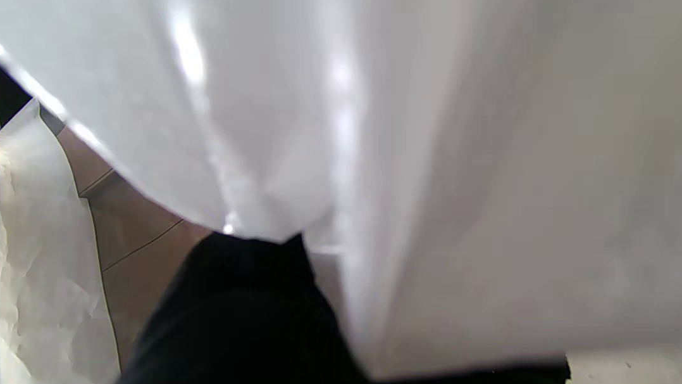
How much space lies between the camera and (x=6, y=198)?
33.99 inches

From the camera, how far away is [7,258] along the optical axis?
78.8 cm

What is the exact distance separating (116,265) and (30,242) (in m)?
0.261

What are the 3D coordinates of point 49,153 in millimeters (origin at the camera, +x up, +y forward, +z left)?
(98, 891, 750)

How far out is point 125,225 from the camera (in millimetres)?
752

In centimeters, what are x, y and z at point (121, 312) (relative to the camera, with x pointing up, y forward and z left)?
(-23.2, 67.7, 42.5)

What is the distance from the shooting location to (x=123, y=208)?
0.772 meters

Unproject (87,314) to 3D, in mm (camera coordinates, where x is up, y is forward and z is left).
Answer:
(-241, 688, 500)

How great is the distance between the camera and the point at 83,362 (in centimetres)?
64.8

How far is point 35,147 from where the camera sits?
910 millimetres

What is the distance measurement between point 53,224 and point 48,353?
28.6 cm

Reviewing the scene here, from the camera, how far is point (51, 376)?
2.143ft

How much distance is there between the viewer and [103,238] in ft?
2.473

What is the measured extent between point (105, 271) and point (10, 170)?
466 millimetres

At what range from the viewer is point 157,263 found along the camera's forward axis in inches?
27.58

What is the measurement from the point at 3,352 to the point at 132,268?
0.304 meters
